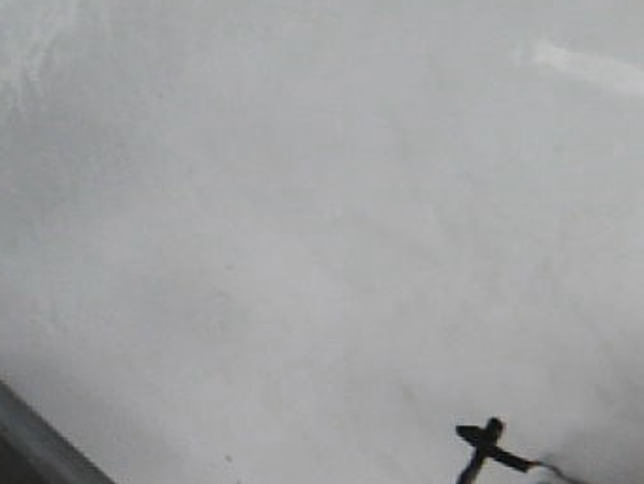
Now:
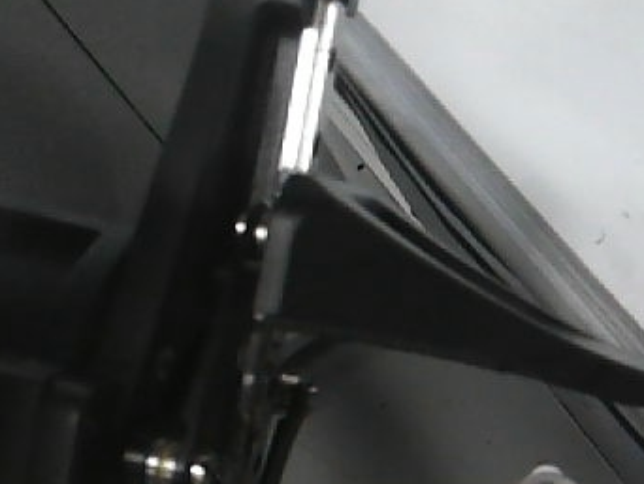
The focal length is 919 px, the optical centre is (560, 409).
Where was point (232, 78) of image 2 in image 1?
moved
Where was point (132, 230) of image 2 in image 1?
moved
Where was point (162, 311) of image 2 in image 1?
moved
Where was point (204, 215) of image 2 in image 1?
moved
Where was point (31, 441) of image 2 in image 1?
moved
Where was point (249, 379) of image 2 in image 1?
moved
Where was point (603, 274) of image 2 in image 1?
out of view
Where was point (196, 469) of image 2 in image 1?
out of view
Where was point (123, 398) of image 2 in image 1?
moved
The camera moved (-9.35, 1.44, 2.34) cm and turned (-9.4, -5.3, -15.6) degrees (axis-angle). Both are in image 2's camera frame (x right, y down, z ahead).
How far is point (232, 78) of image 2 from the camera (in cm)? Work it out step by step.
Same point in image 1: it moved, so can't triangulate
Estimated depth: about 14.5 cm
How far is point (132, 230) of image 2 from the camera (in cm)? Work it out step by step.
Same point in image 1: it moved, so can't triangulate
Estimated depth: about 14.5 cm
